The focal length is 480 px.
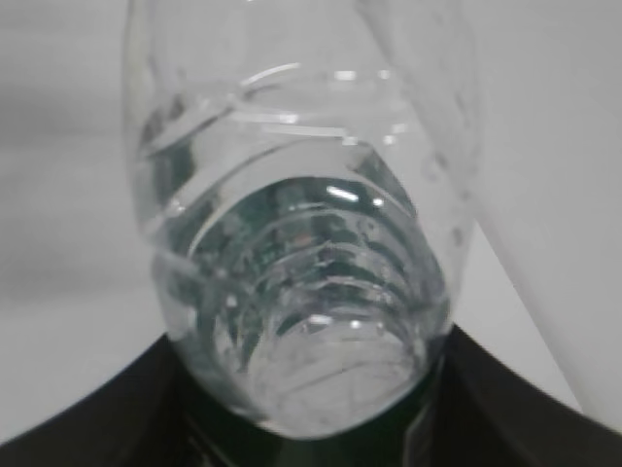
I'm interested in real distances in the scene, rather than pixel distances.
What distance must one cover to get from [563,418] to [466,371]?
0.017 meters

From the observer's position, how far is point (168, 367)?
3.36 inches

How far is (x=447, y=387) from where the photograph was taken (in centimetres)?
8.7

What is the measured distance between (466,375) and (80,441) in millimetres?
60

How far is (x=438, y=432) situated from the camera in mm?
93

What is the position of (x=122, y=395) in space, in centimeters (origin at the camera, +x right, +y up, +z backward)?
(-3.0, -2.9, -7.7)

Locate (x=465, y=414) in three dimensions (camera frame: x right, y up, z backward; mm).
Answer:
(25, -32, -78)

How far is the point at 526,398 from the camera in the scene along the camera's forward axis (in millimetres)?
76

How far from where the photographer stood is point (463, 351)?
91mm

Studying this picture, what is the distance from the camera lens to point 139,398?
2.99 inches

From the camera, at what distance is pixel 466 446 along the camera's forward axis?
0.078m

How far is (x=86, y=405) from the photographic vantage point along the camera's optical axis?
74 millimetres

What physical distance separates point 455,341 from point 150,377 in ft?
0.188

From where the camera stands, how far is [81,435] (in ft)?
0.215

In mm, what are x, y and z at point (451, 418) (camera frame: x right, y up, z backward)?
(25, -36, -86)
